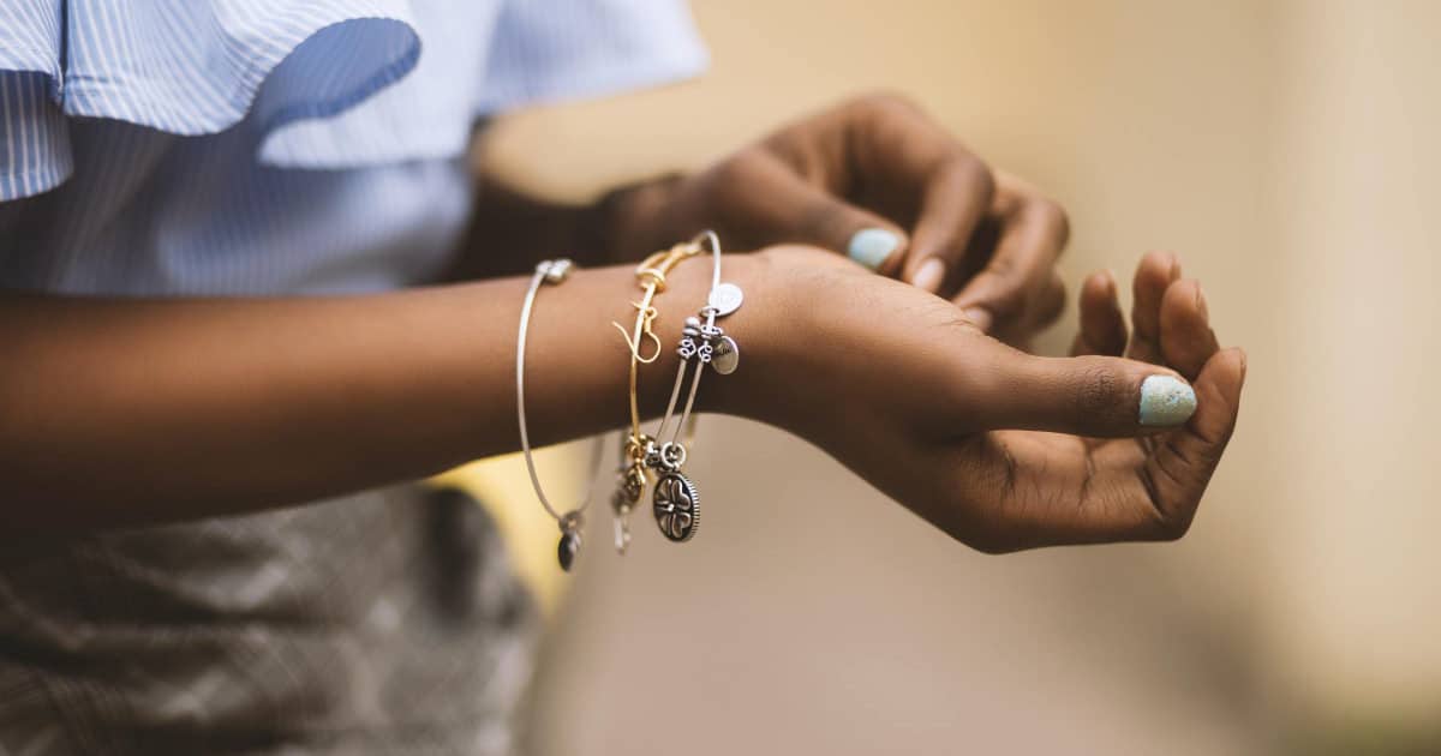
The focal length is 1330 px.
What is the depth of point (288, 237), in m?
0.458
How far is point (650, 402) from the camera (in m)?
0.397
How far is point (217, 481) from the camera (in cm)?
39.5
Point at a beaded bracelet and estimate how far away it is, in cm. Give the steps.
Position in the image: (699, 354)
Edges: (664, 533), (719, 239)
Size in the image = sqrt((719 - 664)**2 + (533 - 239)**2) = 299 px
Physical size ~ 8.7 cm
Depth = focal length * physical size / size in the image = 1330 * 8.7 / 299 = 38.7 cm
